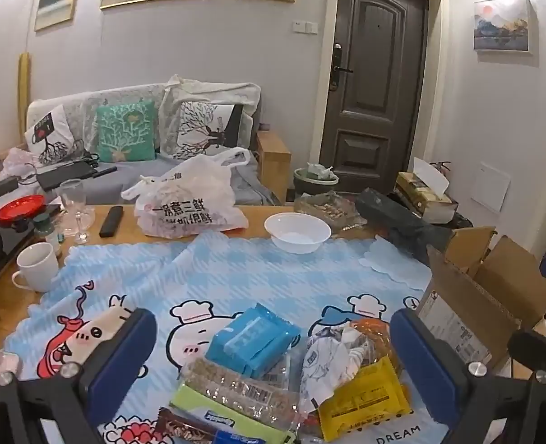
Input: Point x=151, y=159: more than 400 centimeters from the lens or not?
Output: No.
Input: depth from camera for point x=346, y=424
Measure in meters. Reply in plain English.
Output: From the viewpoint of this photo, point x=346, y=424 is 0.225 meters away.
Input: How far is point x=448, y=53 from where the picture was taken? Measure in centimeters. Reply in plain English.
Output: Point x=448, y=53 lies at roughly 163.9 centimeters from the camera.
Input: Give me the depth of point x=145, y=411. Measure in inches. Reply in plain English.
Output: The z-distance from the camera to point x=145, y=411 is 9.0 inches.
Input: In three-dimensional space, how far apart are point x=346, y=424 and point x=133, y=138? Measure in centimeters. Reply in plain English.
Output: Straight-line distance, point x=346, y=424 to point x=133, y=138: 167.9 centimeters.
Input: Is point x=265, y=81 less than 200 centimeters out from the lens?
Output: Yes.
